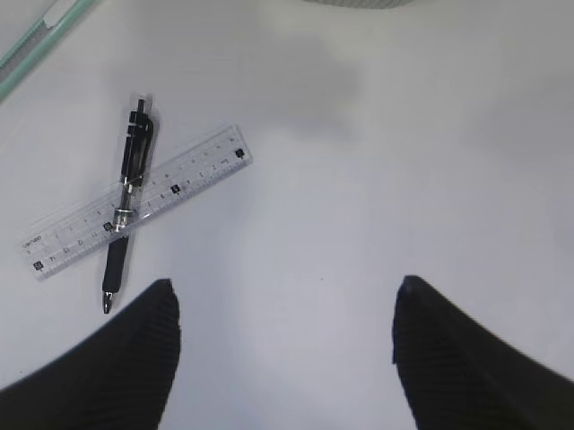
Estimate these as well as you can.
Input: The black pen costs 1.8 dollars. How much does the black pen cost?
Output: The black pen costs 1.8 dollars.
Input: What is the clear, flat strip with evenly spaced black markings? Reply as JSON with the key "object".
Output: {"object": "ruler"}
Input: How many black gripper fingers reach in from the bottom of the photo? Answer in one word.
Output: Two
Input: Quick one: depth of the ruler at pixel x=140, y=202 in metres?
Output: ~0.300 metres.
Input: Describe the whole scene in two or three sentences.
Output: A black pen lies across a clear ruler on the left side of a plain, pale surface. Two black gripper fingers reach in from the bottom, with nothing between them. Parts of a pale green-edged object and a grey object show at the top edge.
